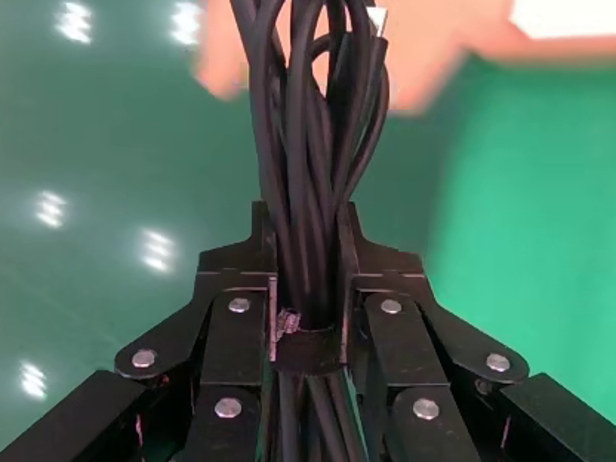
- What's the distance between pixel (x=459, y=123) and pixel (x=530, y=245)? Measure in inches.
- About 3.6in, straight-line.
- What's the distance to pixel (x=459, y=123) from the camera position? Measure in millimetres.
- Roughly 426mm.
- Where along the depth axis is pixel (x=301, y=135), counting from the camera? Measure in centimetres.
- Estimated at 14.3cm.
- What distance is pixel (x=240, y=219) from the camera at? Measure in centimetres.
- I'd estimate 54.9cm.
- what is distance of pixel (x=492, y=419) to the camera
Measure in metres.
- Maybe 0.106m.
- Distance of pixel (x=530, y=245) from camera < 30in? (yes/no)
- Yes
